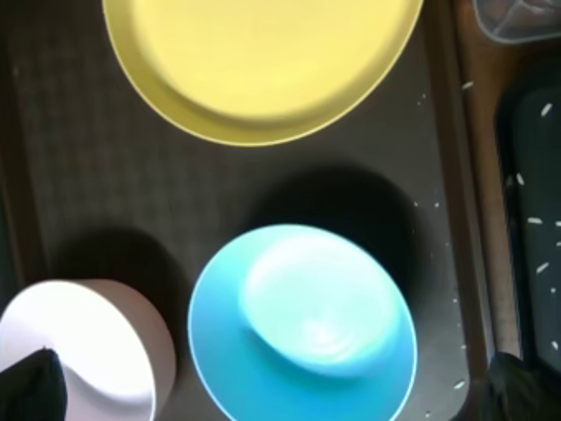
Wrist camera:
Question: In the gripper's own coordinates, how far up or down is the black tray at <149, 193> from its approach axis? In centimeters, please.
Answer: Down: 6.6 centimeters.

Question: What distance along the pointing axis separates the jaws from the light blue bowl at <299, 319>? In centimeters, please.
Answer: 18.6 centimeters.

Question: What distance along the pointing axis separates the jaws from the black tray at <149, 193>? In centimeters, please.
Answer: 24.1 centimeters.

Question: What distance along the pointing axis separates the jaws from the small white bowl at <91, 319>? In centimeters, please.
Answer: 21.6 centimeters.

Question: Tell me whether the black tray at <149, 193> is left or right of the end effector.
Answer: Left.

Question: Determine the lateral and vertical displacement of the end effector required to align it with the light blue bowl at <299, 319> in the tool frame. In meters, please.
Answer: Right: 0.018 meters / down: 0.122 meters.

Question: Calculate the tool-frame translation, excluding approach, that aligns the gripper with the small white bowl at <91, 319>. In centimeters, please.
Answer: Left: 11.7 centimeters / down: 14.5 centimeters.

